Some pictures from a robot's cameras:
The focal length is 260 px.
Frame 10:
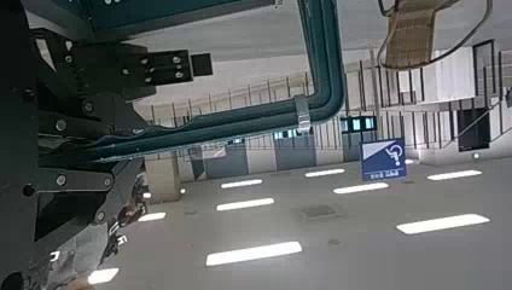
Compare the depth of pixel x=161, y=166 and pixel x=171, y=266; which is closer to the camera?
pixel x=171, y=266
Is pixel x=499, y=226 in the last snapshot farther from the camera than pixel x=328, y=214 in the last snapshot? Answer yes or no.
no
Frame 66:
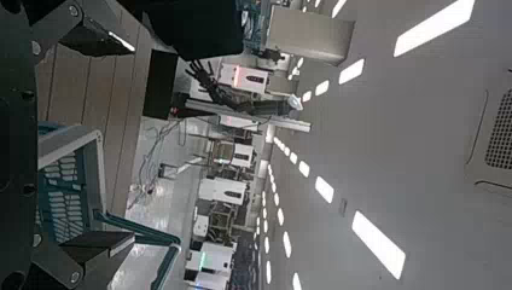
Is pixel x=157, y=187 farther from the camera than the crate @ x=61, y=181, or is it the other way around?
pixel x=157, y=187
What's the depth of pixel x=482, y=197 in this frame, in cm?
178
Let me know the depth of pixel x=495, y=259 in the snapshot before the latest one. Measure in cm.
277
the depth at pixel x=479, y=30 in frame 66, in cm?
211
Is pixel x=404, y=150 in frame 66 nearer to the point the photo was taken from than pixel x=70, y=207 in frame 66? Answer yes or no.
no
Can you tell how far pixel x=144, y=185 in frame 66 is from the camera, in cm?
288
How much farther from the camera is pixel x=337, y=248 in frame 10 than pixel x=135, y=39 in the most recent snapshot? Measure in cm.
279
